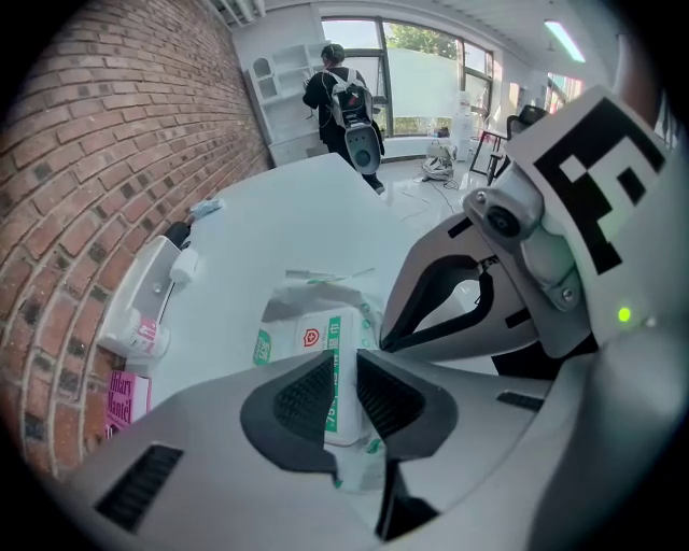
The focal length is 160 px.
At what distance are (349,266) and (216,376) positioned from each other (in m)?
0.212

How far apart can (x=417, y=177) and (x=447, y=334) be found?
103.46 inches

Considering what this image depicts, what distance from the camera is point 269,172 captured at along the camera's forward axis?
611 mm

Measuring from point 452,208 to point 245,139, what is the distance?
2.215 m

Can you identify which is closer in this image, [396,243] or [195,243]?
[396,243]

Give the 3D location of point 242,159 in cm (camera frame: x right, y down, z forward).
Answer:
(-81.5, -91.8, 103.6)

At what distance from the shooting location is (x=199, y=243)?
1.090 ft

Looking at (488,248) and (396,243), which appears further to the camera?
(396,243)

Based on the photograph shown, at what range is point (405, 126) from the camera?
223.3 centimetres

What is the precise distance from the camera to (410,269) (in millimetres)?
111

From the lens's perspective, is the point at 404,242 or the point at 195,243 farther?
the point at 195,243

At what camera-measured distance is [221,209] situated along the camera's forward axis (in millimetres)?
450

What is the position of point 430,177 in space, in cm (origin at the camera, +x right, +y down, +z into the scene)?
(120.0, -132.4, 190.0)

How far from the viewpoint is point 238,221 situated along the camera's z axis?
358mm

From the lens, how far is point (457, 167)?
221.9 cm

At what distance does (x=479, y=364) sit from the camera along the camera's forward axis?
0.382 ft

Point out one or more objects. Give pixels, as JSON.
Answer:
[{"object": "person", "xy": [334, 53]}]

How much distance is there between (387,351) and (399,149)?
10.617 ft
